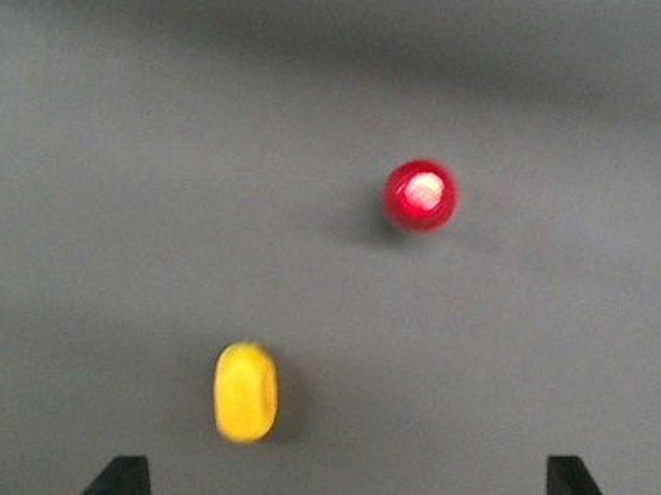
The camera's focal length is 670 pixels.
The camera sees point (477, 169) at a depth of 557 millimeters.
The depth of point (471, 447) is 572 millimeters.
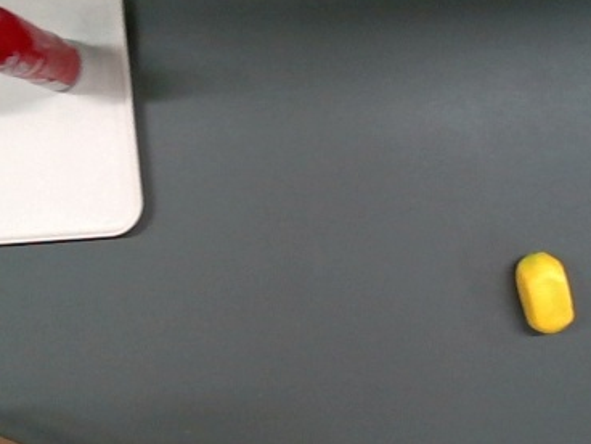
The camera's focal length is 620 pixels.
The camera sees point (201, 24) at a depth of 637 millimeters.
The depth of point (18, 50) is 553 millimeters.
